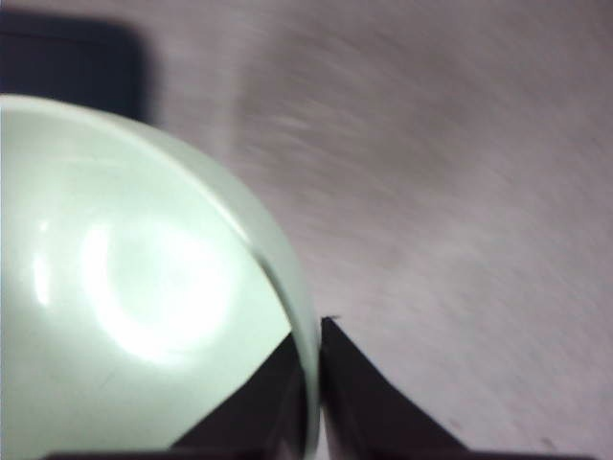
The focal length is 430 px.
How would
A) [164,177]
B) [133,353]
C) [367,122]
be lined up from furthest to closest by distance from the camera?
1. [367,122]
2. [133,353]
3. [164,177]

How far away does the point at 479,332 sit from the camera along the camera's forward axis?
0.829 feet

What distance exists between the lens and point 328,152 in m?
0.255

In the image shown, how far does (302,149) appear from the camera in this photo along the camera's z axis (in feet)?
0.844

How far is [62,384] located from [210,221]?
0.257ft

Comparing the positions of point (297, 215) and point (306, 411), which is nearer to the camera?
point (306, 411)

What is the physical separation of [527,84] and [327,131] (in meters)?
0.111

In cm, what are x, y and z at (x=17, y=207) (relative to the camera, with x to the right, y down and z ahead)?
(-9.2, -0.7, 13.5)

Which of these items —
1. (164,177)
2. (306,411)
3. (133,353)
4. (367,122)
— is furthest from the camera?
(367,122)

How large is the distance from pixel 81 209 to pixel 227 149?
0.132m

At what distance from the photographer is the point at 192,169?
9.5 centimetres

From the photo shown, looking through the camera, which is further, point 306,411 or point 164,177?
point 164,177

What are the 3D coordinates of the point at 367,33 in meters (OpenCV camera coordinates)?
(0.029, -0.110, 0.244)

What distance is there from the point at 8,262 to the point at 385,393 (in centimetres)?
13.0

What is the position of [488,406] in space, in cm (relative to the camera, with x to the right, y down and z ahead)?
(10.2, 10.5, 25.7)

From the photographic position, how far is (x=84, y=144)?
4.88 inches

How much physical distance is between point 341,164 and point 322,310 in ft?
0.293

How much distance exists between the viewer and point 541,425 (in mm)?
253

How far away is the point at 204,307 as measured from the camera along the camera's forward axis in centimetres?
15.1

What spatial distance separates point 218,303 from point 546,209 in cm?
18.8

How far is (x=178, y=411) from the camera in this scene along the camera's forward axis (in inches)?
5.86

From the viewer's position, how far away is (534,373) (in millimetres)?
250

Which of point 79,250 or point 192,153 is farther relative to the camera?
point 79,250
